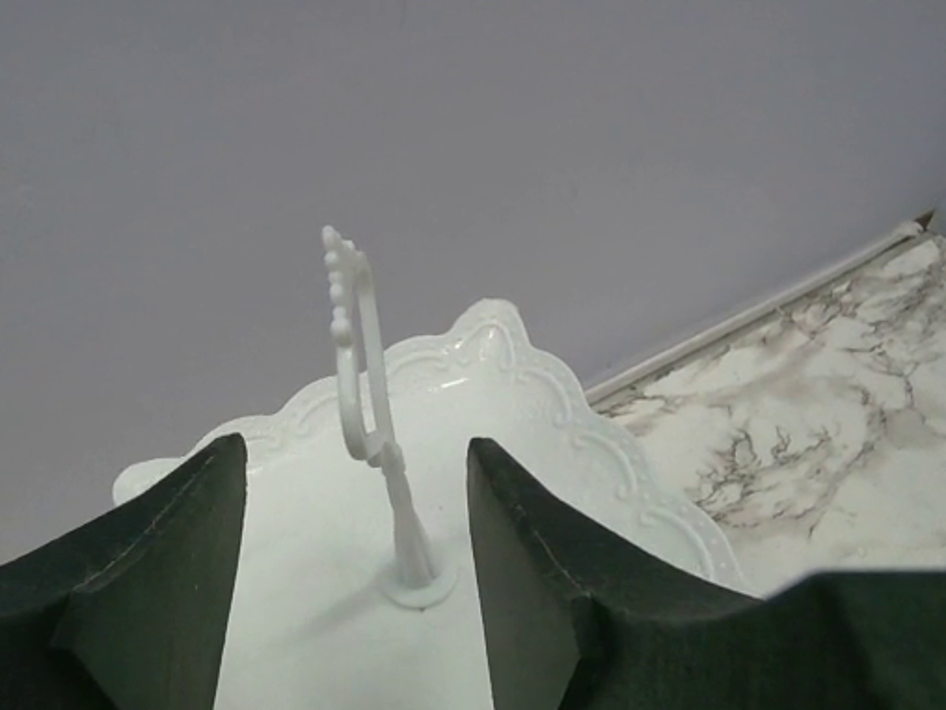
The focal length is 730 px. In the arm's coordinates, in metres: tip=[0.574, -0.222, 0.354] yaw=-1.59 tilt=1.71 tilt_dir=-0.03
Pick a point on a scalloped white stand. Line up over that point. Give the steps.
Scalloped white stand: pixel (351, 697)
Spot straight below the gripper: (390, 628)
Error right in the picture ≈ -0.011 m
Error up in the picture ≈ -0.017 m
Picture right, in the arm's axes = (cos(yaw), sin(yaw)) = (cos(-1.59), sin(-1.59)) = (-0.019, -1.000)
Picture up, in the arm's axes = (-sin(yaw), cos(yaw)) = (1.000, -0.019)
Move = error right × picture right + error up × picture up = -0.011 × (-0.019, -1.000) + (-0.017) × (1.000, -0.019) = (-0.017, 0.011) m
Target = tip + move = (0.574, -0.222) + (-0.017, 0.011) = (0.557, -0.211) m
Distance to move = √((-0.017)² + 0.011²) = 0.02025 m
Lined up before the move (within 0.02 m)? 0.02025 ≥ 0.02, so no
